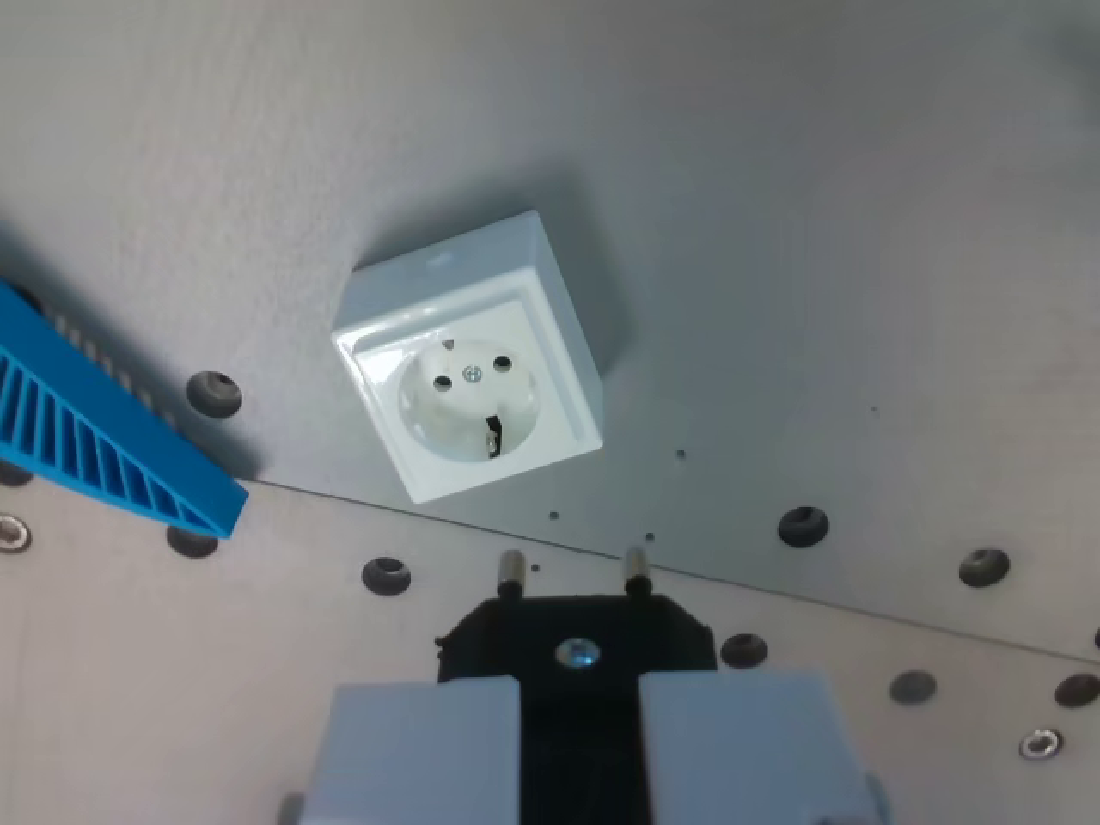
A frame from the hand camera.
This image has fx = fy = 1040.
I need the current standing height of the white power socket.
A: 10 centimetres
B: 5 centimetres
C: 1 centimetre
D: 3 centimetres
B
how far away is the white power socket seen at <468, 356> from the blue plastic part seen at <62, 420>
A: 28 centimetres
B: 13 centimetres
B
